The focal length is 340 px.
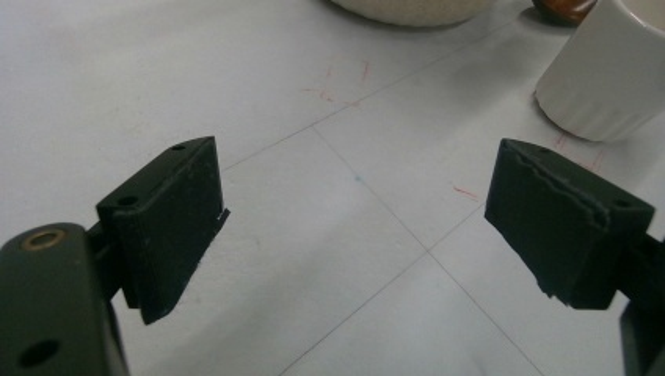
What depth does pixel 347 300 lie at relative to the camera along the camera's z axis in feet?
0.474

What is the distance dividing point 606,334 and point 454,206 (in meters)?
0.084

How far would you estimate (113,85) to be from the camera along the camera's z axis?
7.70 inches

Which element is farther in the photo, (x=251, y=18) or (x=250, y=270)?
(x=251, y=18)

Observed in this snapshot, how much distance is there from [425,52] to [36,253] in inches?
9.42

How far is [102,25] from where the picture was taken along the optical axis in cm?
22.2

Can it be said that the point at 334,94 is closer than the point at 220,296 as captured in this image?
No

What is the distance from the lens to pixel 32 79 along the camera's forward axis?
19.1 centimetres

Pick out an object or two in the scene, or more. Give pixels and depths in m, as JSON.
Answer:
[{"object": "small white cup", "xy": [599, 74], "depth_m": 0.174}]

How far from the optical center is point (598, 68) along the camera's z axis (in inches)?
6.81

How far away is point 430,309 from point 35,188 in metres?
0.187

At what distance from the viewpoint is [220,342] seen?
13.1 cm

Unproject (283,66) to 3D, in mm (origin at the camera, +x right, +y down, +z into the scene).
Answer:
(-32, -78, 218)

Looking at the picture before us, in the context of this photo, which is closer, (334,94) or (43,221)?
(43,221)

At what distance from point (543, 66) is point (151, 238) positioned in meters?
0.275

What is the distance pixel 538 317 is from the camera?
14.8 centimetres

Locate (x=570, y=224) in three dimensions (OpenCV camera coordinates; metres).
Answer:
(0.049, 0.008, 0.070)

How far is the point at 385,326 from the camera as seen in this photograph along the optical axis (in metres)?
0.140
